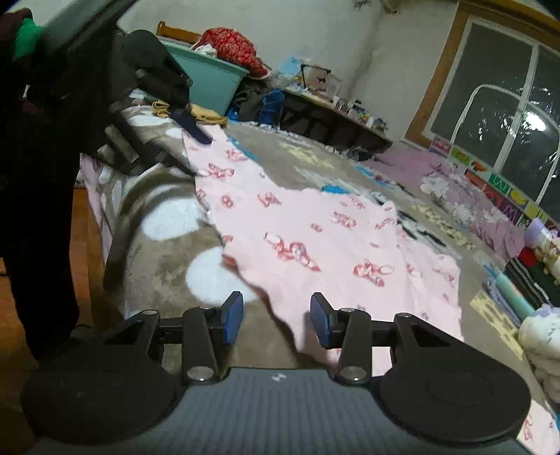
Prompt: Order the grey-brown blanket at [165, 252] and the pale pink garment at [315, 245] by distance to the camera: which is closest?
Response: grey-brown blanket

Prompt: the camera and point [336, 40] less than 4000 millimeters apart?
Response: Yes

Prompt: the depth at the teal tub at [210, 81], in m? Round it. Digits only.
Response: 1.09

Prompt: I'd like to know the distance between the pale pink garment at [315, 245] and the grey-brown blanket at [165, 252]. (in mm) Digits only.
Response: 140

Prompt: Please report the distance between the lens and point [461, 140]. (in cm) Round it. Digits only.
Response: 141

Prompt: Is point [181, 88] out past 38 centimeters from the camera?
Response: No

